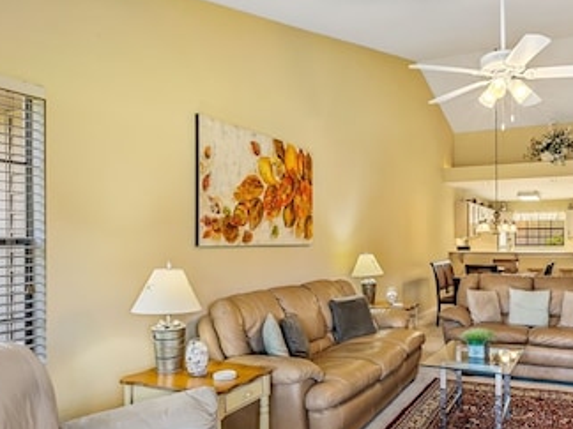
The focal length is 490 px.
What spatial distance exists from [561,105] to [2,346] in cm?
821

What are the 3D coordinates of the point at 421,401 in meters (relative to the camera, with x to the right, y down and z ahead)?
(1.09, 1.50, 3.71)

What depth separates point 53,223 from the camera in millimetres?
2884

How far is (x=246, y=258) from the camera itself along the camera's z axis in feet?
13.2

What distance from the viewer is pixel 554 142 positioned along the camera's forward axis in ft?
24.1

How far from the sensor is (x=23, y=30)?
2.85m

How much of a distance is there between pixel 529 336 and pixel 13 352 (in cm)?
383

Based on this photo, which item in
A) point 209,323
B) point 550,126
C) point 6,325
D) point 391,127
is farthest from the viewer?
point 550,126

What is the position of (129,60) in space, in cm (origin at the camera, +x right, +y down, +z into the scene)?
(-93, -95, 331)

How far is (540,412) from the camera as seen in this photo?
329 centimetres

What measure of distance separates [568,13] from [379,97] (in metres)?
2.29

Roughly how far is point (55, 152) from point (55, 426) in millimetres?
1505

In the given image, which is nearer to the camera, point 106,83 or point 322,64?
point 106,83

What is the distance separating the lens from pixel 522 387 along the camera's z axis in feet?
12.7

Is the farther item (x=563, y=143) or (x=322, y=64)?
(x=563, y=143)

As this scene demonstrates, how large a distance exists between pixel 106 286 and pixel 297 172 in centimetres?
204

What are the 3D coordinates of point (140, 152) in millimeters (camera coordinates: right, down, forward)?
(-886, -386, 3331)

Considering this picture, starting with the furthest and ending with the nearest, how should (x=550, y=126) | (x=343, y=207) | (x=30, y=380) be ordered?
(x=550, y=126)
(x=343, y=207)
(x=30, y=380)

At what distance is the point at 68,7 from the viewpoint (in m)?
3.05

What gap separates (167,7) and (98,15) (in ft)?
1.77

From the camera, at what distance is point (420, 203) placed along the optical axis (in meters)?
7.15

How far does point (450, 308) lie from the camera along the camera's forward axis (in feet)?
15.6
